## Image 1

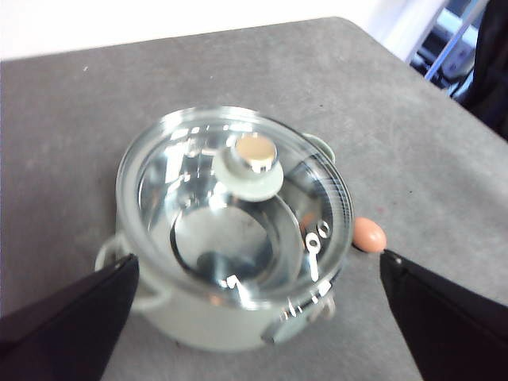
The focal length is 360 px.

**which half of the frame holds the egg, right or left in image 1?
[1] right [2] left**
[1] right

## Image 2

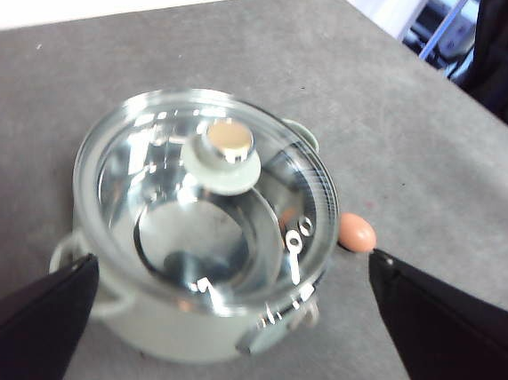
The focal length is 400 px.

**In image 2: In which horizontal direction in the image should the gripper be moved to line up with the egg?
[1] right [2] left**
[1] right

